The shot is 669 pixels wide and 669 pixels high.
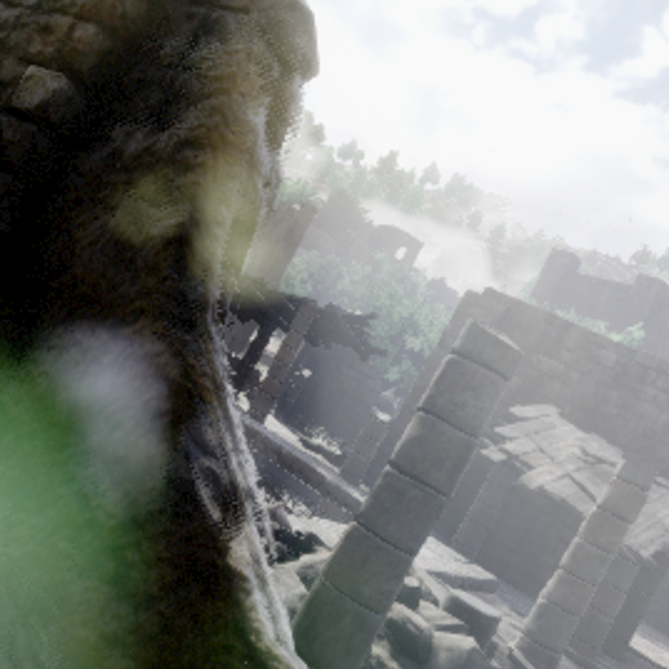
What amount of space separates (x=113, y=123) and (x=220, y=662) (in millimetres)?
3157

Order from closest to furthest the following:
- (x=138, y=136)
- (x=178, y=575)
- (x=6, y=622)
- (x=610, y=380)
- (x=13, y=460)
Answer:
(x=178, y=575), (x=6, y=622), (x=13, y=460), (x=138, y=136), (x=610, y=380)

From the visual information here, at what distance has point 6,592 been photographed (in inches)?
158

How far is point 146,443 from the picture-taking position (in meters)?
3.91

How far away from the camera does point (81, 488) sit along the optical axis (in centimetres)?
401

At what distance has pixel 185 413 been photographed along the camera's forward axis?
3.87 m

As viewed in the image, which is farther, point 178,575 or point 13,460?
point 13,460

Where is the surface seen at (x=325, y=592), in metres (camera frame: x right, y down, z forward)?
(-0.12, 1.99, 6.32)

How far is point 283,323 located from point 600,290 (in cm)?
2589

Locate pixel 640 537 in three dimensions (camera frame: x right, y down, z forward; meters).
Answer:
(5.32, 3.66, 15.93)

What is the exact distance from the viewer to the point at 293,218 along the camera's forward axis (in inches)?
1776

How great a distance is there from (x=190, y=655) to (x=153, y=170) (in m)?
2.56

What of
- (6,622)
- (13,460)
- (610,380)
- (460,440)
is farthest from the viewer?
(610,380)

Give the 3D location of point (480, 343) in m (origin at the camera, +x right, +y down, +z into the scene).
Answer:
(1.05, 0.06, 6.42)

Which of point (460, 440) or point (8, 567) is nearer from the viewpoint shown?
point (8, 567)

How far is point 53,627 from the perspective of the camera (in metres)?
3.89

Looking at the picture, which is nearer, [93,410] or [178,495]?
[178,495]

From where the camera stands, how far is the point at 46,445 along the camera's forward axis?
165 inches

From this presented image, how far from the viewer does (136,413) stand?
3992 millimetres

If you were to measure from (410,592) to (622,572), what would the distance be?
7423 millimetres

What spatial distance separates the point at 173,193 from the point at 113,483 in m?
1.60

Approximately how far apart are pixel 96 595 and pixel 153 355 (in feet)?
3.98

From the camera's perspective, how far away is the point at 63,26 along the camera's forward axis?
188 inches
